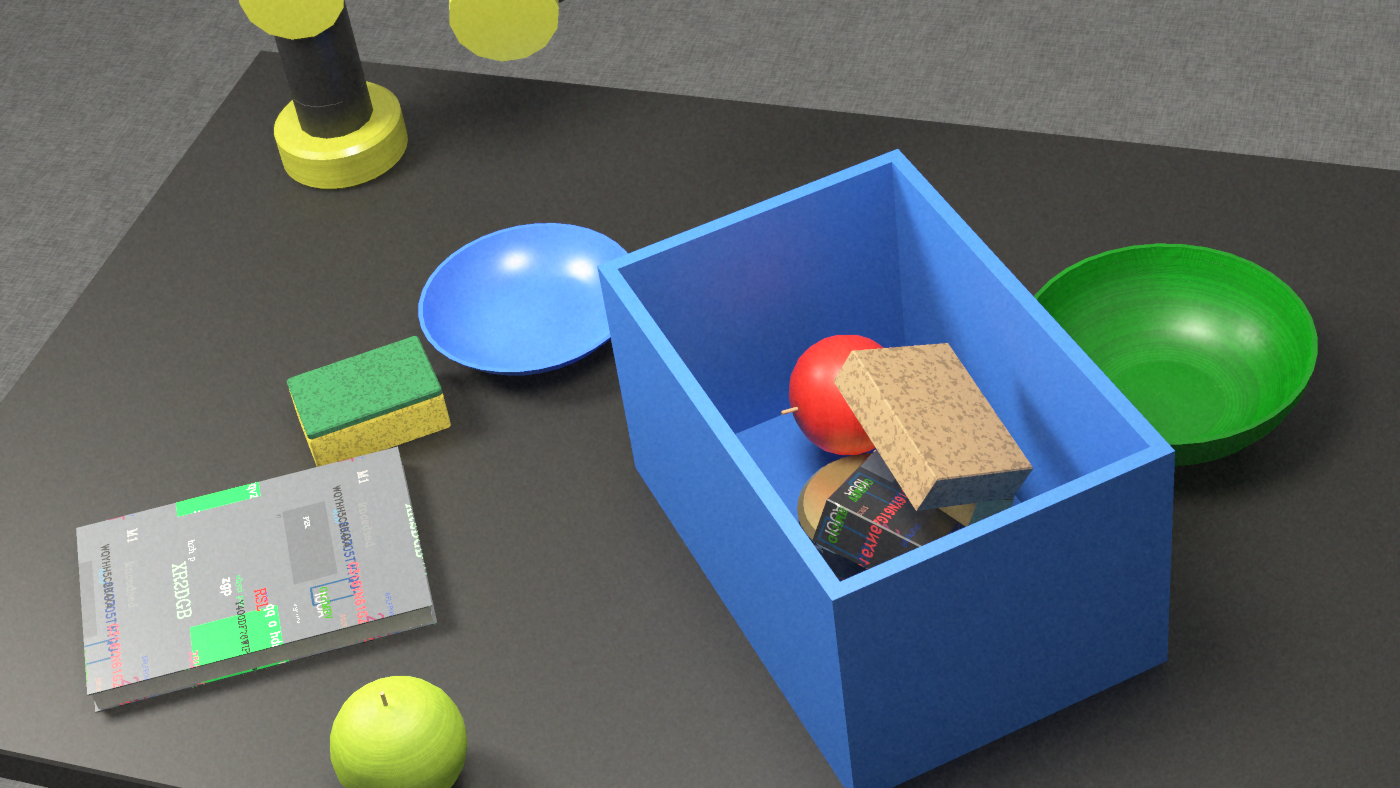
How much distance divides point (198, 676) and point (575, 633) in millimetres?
226

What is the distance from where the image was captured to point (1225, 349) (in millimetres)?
1492

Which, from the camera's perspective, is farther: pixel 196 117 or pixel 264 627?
pixel 196 117

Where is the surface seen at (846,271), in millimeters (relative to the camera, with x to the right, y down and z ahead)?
(91, -76, 1452)

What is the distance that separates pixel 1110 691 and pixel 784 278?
1.045 feet

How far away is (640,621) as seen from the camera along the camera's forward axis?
1398 mm

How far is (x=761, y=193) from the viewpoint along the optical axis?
1.675m

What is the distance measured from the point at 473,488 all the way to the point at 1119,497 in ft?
1.493

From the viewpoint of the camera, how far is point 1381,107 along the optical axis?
3067 millimetres

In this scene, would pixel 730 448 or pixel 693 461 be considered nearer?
pixel 730 448

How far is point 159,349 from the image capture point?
1.627 metres

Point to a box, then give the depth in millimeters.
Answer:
(932, 425), 1291 millimeters

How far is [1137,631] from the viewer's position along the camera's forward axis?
51.21 inches

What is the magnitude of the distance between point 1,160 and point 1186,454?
7.748 ft

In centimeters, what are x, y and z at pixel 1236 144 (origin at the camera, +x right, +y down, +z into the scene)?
(69.6, -32.4, 304.6)

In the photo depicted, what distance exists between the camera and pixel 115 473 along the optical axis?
1542 millimetres

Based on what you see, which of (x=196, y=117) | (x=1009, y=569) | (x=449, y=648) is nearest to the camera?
(x=1009, y=569)

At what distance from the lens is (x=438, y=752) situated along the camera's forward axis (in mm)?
1279
